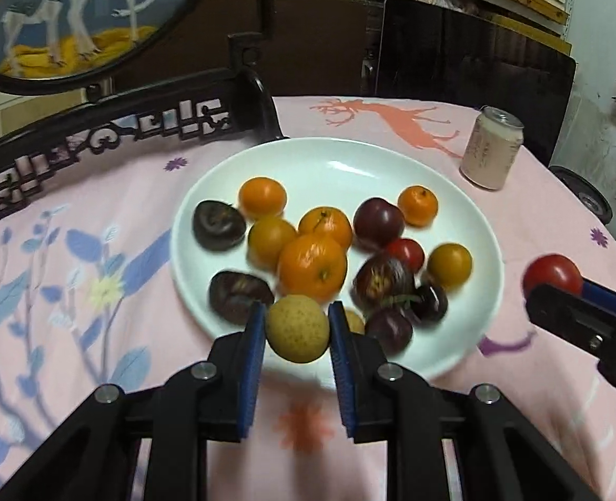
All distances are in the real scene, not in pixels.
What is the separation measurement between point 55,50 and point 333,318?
1.049ft

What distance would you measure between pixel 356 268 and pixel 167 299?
0.14 metres

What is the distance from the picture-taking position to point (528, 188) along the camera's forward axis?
0.37 m

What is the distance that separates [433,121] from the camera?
47.7 cm

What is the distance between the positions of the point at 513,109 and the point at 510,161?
104.1cm

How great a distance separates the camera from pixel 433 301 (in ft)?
0.66

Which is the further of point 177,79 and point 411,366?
point 177,79

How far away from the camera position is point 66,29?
0.18 m

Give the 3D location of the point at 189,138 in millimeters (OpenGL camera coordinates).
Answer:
(-138, 129, -341)

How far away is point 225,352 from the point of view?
0.312 ft

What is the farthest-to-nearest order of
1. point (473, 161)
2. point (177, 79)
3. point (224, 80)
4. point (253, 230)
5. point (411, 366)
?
point (473, 161) > point (224, 80) > point (177, 79) > point (253, 230) > point (411, 366)

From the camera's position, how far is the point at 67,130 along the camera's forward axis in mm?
241

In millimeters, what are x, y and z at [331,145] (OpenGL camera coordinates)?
(25, 109, -326)

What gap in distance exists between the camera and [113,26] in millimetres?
207

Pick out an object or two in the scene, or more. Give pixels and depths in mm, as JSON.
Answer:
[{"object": "small yellow-brown fruit", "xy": [296, 328], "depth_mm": 114}, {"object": "white oval plate", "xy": [332, 162], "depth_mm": 325}, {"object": "pale drink can", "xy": [491, 153], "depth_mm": 324}]

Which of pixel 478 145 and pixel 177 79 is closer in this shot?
pixel 177 79

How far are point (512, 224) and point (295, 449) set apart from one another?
314 mm

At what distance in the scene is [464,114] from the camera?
52.2cm
